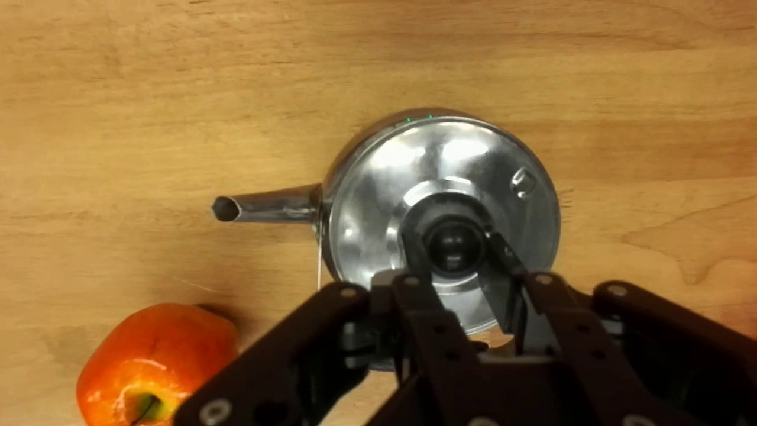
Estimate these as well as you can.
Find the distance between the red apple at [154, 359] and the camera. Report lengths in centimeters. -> 20.9 centimeters
